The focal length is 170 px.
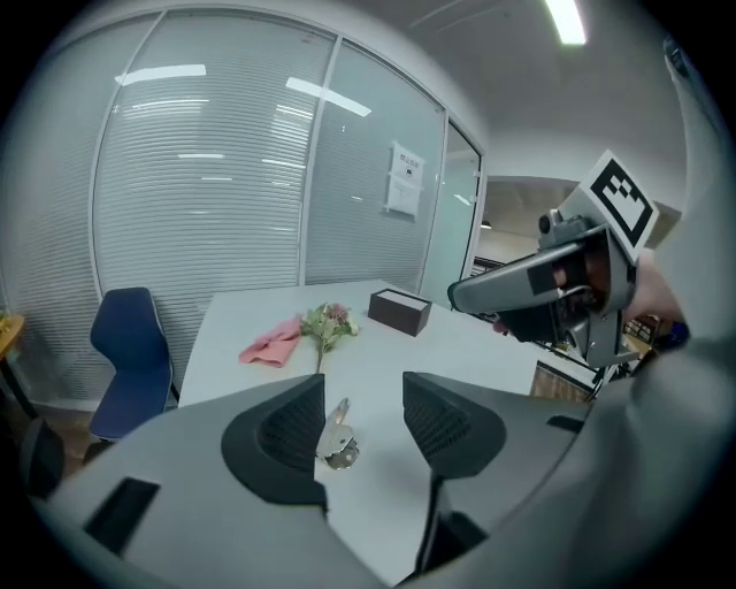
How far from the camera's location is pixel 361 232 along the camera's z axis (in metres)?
1.049

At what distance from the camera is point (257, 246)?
0.727 meters

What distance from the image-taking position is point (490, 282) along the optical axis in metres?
0.109

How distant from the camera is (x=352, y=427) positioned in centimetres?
25.3

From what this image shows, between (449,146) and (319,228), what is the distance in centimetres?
165.2

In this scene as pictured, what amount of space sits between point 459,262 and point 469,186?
99.4cm

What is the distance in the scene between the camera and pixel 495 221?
10.241ft

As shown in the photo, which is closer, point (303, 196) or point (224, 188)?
point (224, 188)

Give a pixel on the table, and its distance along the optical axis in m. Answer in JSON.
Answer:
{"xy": [378, 352], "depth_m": 0.463}

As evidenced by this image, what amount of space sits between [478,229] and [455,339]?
215.5cm

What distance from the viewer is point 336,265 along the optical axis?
1.020 meters

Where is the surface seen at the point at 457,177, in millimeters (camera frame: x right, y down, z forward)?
(991, -1286, 1599)

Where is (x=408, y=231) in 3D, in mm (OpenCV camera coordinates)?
(316, -476, 1284)

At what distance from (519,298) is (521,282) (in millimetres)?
12

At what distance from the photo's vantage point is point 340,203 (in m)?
0.903

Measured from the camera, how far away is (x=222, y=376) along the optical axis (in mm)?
289

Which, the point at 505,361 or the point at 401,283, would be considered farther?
the point at 401,283

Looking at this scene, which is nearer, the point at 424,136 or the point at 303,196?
the point at 303,196
